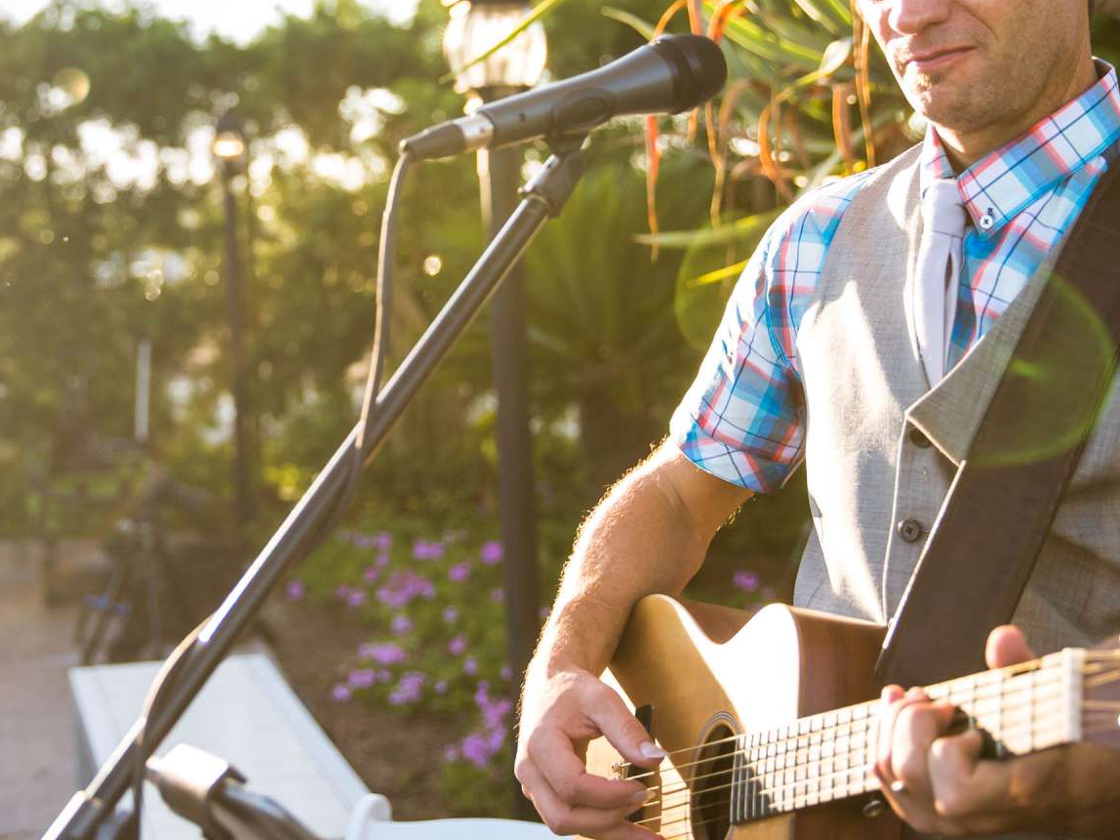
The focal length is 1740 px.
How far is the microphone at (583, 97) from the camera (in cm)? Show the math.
Edge pixels: (415, 159), (714, 42)
Real size parallel to the image plane: about 35.6 cm
Size in the image = sqrt((714 - 415)^2 + (159 - 42)^2) = 321 px
Depth = focal length * real size / size in the image = 1740 * 35.6 / 321 = 193.0 cm
